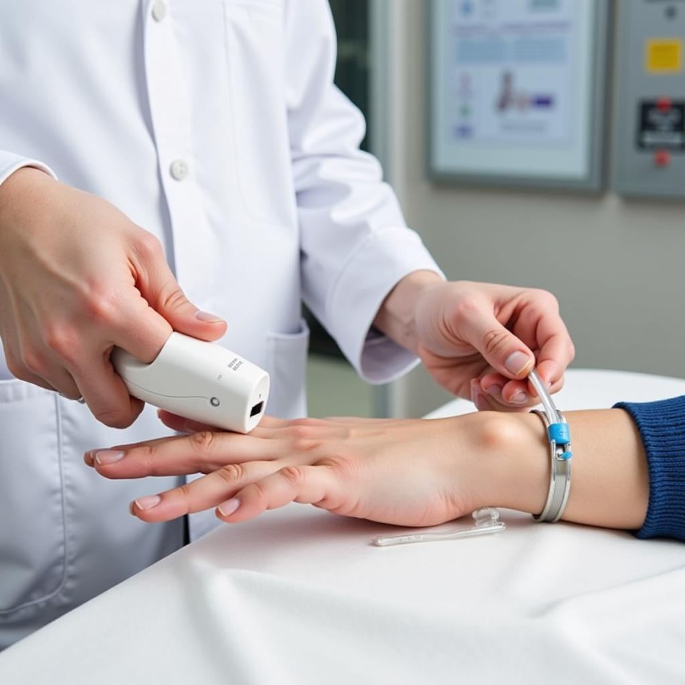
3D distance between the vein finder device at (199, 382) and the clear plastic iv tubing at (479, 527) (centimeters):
15
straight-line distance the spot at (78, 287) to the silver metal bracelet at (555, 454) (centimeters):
25
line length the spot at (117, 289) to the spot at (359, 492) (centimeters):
16
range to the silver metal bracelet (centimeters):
69
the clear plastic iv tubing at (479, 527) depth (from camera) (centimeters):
67
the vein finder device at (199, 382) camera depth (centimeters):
64
